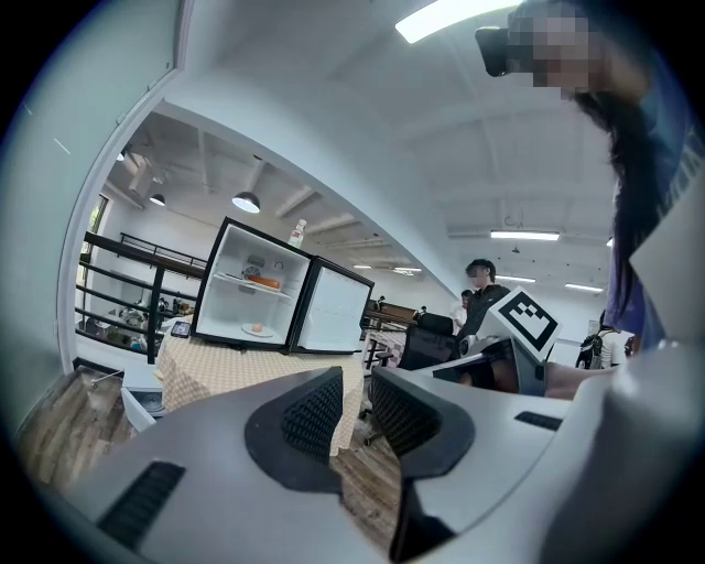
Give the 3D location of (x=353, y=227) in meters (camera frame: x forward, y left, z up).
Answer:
(4.575, 0.026, 1.580)

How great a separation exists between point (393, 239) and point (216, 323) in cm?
242.5

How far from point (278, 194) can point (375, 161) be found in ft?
10.121

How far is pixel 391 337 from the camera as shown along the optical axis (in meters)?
2.045

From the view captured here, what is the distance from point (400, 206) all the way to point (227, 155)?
3820 mm

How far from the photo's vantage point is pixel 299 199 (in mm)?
3933

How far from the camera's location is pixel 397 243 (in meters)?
2.624

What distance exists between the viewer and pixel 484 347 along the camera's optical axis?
0.372 ft

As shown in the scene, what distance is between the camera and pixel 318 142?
1.481 m

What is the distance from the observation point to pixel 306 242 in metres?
5.394

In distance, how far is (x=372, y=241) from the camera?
15.658ft

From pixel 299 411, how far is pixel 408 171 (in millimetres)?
3298

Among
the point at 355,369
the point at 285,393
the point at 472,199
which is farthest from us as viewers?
the point at 472,199

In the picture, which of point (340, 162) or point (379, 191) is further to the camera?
point (379, 191)

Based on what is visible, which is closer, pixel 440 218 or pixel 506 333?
pixel 506 333

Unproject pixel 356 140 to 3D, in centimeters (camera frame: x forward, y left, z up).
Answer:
(178.2, -3.1, 186.7)

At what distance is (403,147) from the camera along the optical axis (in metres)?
2.121

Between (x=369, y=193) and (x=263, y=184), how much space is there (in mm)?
3225

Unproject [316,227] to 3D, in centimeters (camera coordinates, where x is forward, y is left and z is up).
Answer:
(499.6, 116.7, 174.6)

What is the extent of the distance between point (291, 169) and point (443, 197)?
2.931 m

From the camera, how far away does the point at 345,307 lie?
88.2cm

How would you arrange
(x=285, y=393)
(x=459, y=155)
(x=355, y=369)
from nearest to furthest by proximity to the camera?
(x=285, y=393)
(x=355, y=369)
(x=459, y=155)

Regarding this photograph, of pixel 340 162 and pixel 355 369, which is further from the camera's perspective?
pixel 340 162
